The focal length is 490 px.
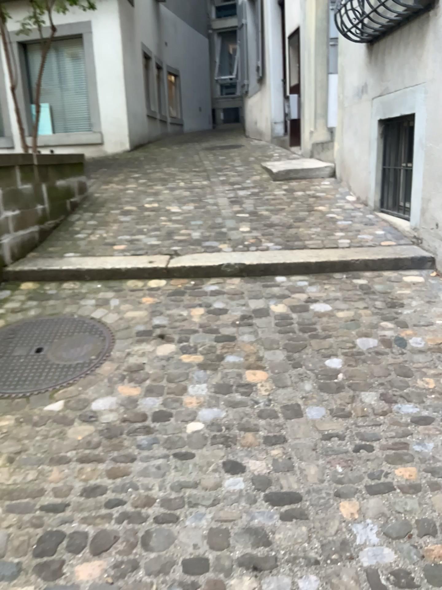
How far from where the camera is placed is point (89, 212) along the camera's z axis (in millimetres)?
4414

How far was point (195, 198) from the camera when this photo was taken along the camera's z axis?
4.76 m

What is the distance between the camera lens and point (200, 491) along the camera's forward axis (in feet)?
5.56

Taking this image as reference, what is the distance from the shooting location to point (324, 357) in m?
2.37

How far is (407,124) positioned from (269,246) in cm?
127

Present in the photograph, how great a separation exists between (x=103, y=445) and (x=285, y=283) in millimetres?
1613

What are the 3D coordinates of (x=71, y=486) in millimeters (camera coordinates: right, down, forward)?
(-515, 685, 1710)

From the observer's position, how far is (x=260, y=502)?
1.66 meters

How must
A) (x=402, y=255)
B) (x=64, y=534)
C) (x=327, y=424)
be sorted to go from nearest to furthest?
1. (x=64, y=534)
2. (x=327, y=424)
3. (x=402, y=255)

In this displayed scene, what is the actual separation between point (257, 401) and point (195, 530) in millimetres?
659

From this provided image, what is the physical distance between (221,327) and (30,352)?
3.21ft

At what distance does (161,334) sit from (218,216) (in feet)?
6.08

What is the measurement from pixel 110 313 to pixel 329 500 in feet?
5.29

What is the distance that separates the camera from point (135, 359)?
2.38 meters

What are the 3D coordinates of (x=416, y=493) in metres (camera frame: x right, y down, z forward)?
(0.66, 0.69, 1.66)

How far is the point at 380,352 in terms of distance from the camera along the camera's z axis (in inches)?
93.9

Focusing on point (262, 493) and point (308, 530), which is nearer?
point (308, 530)

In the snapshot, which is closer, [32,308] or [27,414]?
[27,414]

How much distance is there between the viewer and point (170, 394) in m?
2.14

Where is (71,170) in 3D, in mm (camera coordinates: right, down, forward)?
(-1282, -1016, 4254)

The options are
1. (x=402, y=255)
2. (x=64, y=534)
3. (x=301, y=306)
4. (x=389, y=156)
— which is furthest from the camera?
(x=389, y=156)

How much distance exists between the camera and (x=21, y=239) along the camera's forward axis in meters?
3.40

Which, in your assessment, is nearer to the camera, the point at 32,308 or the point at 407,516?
the point at 407,516
